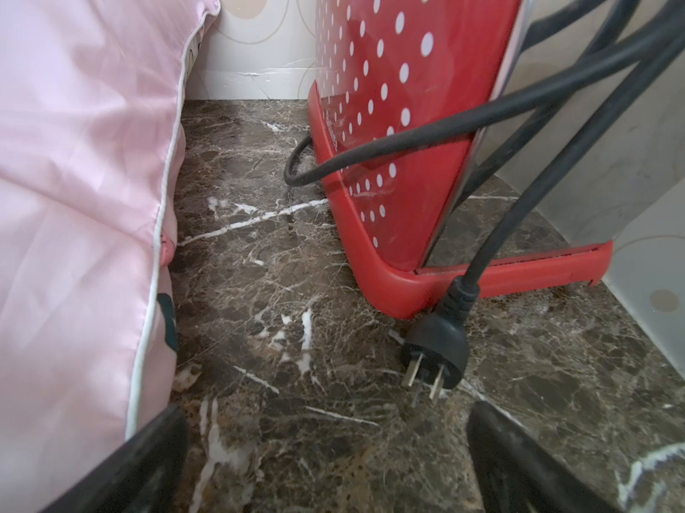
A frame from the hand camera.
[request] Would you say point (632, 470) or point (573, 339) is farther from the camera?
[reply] point (573, 339)
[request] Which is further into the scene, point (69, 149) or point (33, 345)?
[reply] point (69, 149)
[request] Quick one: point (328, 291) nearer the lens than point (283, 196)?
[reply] yes
